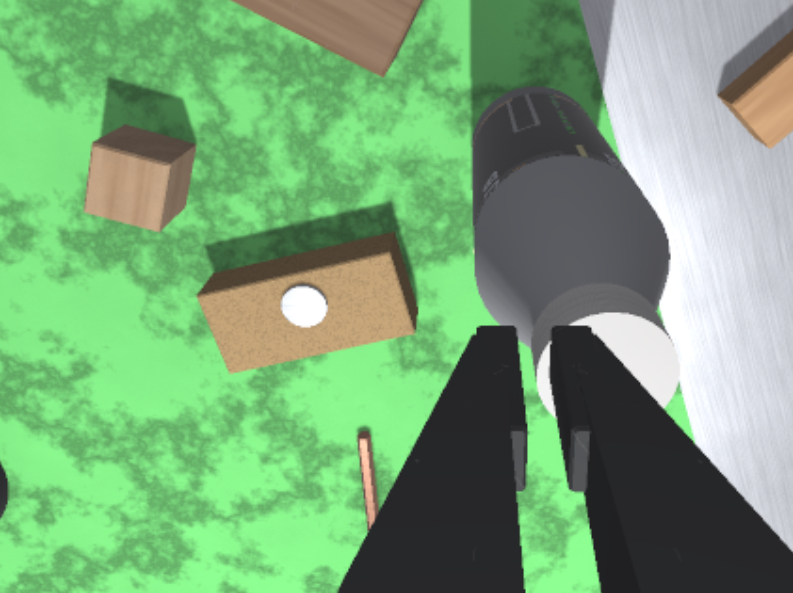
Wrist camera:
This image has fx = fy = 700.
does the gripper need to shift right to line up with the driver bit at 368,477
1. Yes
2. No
2
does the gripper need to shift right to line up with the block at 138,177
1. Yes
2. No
2
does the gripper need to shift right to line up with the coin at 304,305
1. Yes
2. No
2
